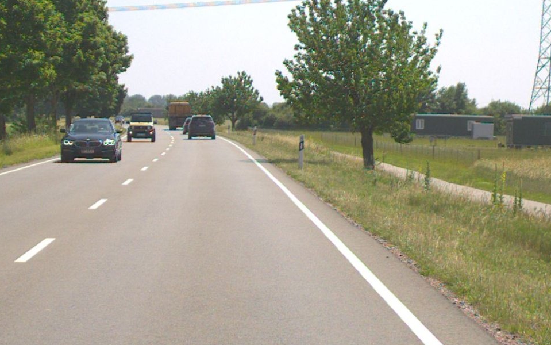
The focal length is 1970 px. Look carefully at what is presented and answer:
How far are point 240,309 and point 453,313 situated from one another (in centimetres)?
169

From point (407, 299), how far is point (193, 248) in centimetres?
672

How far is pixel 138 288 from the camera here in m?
17.6

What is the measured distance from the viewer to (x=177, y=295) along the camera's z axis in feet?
55.3

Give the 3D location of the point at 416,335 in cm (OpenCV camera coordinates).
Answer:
(99, 114, 1392)

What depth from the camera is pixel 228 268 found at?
19.9 metres

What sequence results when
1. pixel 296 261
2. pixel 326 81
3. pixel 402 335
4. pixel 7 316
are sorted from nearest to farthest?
pixel 402 335
pixel 7 316
pixel 296 261
pixel 326 81

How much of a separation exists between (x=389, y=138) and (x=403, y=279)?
52.5m

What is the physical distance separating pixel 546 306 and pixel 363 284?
7.29ft

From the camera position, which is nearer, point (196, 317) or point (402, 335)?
point (402, 335)

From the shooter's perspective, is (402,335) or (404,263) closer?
(402,335)

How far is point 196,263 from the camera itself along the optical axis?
2032 centimetres

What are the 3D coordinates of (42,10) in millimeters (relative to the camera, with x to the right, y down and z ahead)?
(-9070, -6276, 76444)

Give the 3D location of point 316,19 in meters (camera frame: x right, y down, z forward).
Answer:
(1.46, -5.47, 70.75)

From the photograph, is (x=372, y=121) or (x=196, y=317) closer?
(x=196, y=317)

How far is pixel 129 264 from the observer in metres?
20.2

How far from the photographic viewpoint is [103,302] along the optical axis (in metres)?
16.2

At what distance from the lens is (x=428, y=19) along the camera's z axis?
70.7 meters

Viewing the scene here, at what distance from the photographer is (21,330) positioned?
14.2 meters

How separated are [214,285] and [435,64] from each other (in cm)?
5214

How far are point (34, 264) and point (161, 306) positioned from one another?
436cm

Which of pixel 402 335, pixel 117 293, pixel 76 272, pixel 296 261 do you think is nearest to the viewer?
pixel 402 335

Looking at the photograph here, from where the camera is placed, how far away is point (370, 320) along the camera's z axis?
14893 millimetres
